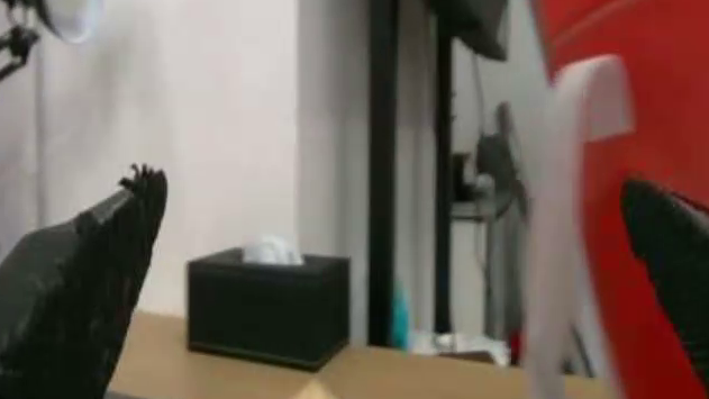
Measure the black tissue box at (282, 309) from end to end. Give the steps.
True size ≈ 22.1 cm
Edges: (188, 301), (349, 316)
Apparent size = √((349 − 188)² + (316 − 301)²) = 162 px
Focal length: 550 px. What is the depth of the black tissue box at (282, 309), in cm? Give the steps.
Distance = focal length × true size ÷ apparent size = 550 × 22.1 ÷ 162 = 75.0 cm
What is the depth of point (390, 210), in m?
0.914
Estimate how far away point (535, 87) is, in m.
2.660
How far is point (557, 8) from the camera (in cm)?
23.4
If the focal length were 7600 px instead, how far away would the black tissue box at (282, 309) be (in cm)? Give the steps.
Distance = focal length × true size ÷ apparent size = 7600 × 22.1 ÷ 162 = 1036.8 cm
